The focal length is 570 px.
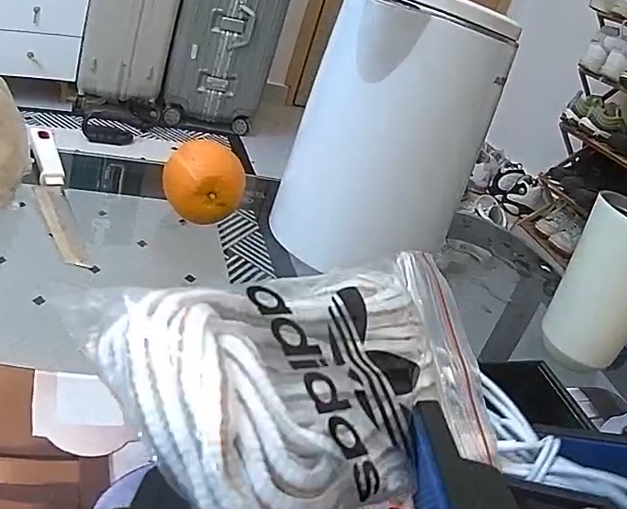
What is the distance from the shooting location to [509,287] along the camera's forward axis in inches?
19.95

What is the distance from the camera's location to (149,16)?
5.455 feet

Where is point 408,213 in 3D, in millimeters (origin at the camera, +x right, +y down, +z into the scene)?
(71, -31, 414)

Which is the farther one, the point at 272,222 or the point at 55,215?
the point at 272,222

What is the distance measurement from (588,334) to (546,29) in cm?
223.8

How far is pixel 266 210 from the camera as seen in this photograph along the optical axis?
0.497 metres

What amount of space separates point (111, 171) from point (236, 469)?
428mm

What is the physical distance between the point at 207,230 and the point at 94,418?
0.215 m

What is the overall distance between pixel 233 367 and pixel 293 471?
2.1 centimetres

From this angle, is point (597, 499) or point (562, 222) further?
point (562, 222)

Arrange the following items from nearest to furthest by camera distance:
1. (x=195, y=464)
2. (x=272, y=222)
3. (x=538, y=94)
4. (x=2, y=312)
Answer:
(x=195, y=464), (x=2, y=312), (x=272, y=222), (x=538, y=94)

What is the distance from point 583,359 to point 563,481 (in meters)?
0.246

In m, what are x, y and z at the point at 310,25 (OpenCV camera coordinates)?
(-0.015, -0.995, 2.307)

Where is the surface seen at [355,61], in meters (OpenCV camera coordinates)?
(0.029, -0.133, 0.373)

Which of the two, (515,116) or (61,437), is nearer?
(61,437)

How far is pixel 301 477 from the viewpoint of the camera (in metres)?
0.095

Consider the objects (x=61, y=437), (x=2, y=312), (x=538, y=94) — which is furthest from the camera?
(x=538, y=94)

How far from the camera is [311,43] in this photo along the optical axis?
235.8 cm

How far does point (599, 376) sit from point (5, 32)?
6.246 feet

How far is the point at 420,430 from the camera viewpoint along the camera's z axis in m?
0.107

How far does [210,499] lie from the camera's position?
3.50 inches

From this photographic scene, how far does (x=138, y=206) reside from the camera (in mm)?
434

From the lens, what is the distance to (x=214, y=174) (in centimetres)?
40.7
